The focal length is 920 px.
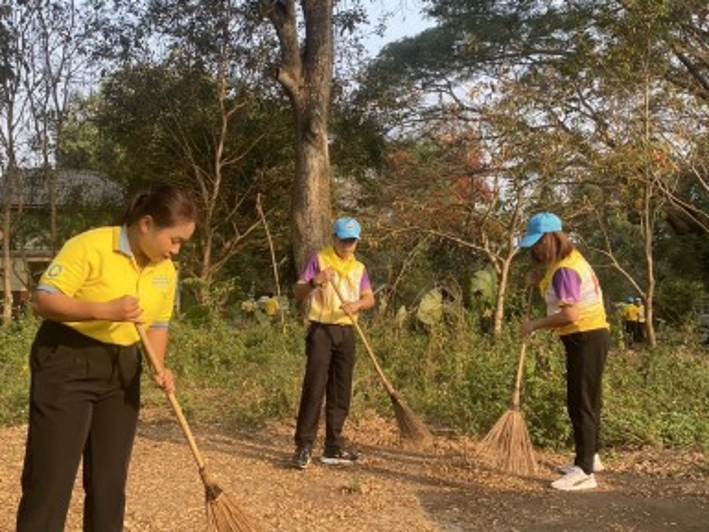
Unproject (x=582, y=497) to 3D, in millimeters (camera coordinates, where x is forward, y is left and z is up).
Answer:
(5372, -1334, -1357)

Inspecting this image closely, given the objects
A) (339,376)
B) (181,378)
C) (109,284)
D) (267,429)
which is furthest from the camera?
(181,378)

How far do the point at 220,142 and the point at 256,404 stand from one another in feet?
32.3

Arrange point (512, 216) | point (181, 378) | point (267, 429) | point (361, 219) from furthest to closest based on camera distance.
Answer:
1. point (361, 219)
2. point (512, 216)
3. point (181, 378)
4. point (267, 429)

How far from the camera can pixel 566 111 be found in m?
13.8

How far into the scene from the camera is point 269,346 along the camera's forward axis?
11574 millimetres

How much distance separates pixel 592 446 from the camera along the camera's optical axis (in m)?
5.60

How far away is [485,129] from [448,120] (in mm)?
2885

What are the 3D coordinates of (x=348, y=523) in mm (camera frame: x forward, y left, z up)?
(4794, 29, -1354)

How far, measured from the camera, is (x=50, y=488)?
3268mm

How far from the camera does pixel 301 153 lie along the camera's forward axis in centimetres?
1343

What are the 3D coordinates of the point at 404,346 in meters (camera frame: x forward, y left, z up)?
(10.05, -0.54, -0.89)

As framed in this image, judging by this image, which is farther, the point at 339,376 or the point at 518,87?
the point at 518,87

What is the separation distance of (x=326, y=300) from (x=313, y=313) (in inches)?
5.2

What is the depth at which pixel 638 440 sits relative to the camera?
22.0ft

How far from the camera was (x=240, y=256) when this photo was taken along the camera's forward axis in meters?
19.6

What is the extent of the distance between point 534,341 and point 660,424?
1.81m

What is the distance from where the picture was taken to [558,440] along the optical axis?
22.1ft

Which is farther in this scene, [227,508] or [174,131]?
[174,131]

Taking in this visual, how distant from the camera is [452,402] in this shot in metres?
7.85

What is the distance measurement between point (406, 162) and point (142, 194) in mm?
15514

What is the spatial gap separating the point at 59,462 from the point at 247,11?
13.9m
